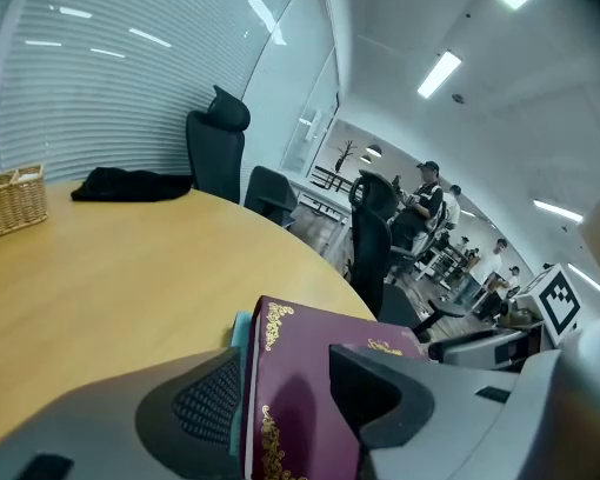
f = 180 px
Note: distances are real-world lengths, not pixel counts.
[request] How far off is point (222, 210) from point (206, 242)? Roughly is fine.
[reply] Estimated: 8 in.
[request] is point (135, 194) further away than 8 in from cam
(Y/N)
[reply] Y.
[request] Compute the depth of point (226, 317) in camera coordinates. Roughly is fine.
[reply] Roughly 8 in.
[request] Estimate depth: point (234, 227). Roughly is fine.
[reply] Maybe 16 in.
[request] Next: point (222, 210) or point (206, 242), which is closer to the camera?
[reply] Pretty sure it's point (206, 242).
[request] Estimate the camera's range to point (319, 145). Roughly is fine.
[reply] Close to 138 in.
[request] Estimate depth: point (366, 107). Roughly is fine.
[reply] It's 125 in away.
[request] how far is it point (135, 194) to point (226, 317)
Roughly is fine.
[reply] I'd say 15 in.
